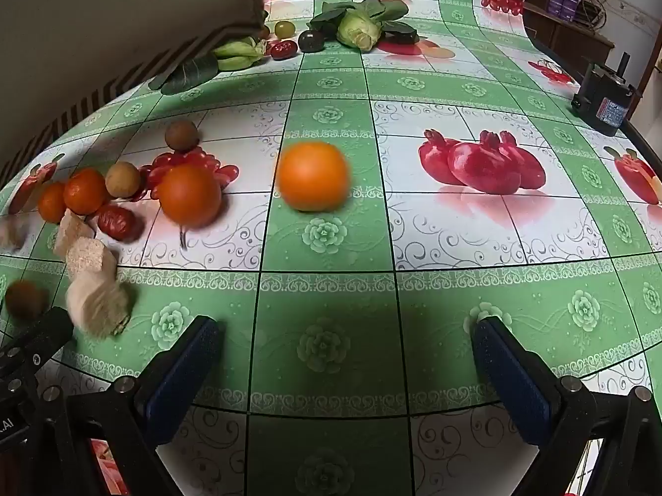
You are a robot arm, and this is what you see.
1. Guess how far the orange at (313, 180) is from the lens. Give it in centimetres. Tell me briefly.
Close to 12.9 cm.
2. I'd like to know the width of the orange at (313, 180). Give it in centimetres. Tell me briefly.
About 3.3 cm.
